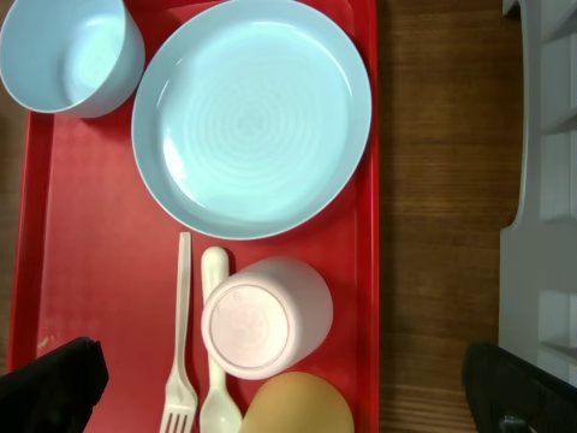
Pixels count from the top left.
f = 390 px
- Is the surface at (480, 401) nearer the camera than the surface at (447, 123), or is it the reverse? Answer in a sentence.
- Looking at the surface at (480, 401) and the surface at (447, 123), the camera sits closer to the surface at (480, 401).
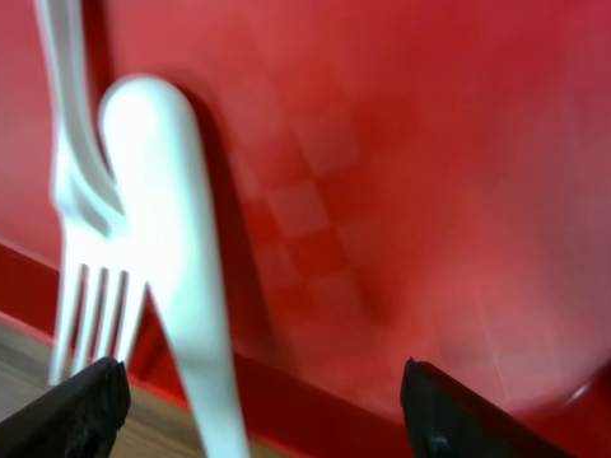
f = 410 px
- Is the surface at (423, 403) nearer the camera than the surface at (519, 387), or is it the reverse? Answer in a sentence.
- Looking at the surface at (423, 403) and the surface at (519, 387), the camera sits closer to the surface at (423, 403).
